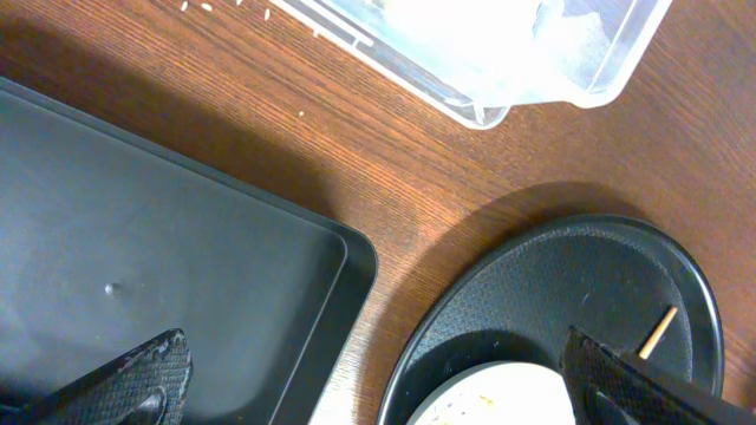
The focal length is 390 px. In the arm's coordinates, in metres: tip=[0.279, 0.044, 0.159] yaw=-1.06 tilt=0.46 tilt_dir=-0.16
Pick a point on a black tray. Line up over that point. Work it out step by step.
Black tray: pixel (154, 272)
Going straight down, the gripper lands at: (303, 238)
Gap right in the picture ≈ -0.091 m
Gap up in the picture ≈ -0.017 m
Picture right, in the arm's axes = (cos(yaw), sin(yaw)) = (cos(-1.06), sin(-1.06)) = (0.489, -0.872)
Picture up, in the arm's axes = (-sin(yaw), cos(yaw)) = (0.872, 0.489)
Move = gap right · picture right + gap up · picture up = -0.091 · (0.489, -0.872) + (-0.017) · (0.872, 0.489) = (-0.059, 0.071) m
Goal = tip + move = (0.279, 0.044) + (-0.059, 0.071) = (0.220, 0.115) m
Length of the move = √((-0.059)² + 0.071²) = 0.092 m
Lined up before the move (within 0.02 m)? 0.092 ≥ 0.02, so no
